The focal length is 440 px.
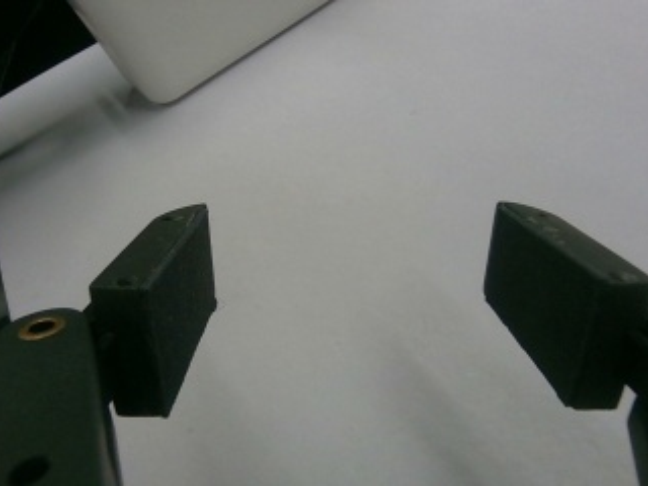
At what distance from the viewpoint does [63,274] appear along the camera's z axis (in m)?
0.253

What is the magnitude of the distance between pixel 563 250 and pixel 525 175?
0.135 m

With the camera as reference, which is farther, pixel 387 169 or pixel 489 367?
pixel 387 169

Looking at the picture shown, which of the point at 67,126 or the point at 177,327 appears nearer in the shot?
the point at 177,327

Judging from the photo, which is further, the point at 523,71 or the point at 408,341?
the point at 523,71

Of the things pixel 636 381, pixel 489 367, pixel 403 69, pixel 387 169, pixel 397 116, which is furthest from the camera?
pixel 403 69

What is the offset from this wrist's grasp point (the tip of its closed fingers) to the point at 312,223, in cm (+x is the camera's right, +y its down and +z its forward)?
(-1.3, -1.6, 10.9)

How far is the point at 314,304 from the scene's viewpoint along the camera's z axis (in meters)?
0.189

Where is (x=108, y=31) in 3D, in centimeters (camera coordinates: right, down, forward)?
(-14.6, -14.4, 29.5)

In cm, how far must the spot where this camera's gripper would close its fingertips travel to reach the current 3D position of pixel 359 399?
6.8

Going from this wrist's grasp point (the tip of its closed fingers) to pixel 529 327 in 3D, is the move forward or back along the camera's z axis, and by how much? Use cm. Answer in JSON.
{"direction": "back", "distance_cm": 2.1}

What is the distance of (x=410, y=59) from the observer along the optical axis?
0.963 feet

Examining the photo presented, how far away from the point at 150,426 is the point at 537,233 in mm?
160

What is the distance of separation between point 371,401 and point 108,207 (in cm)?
21.8

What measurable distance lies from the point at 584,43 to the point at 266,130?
7.66 inches

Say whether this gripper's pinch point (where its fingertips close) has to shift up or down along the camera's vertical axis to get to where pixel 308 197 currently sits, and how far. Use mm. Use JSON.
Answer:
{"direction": "up", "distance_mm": 31}

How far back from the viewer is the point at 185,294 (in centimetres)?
8.7

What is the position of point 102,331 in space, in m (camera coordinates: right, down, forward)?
(-0.037, 0.015, 0.072)

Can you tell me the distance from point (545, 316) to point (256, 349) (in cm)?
12.5

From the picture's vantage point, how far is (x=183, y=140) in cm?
31.1

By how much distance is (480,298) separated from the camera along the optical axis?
0.557 ft

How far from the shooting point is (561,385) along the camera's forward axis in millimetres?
81

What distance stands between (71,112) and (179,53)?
0.153 metres

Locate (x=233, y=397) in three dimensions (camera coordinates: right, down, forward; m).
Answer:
(-0.035, 0.061, 0.172)

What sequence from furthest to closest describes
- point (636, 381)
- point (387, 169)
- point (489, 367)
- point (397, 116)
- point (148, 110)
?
point (148, 110) → point (397, 116) → point (387, 169) → point (489, 367) → point (636, 381)

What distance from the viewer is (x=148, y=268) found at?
0.076 meters

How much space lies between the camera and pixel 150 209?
269 millimetres
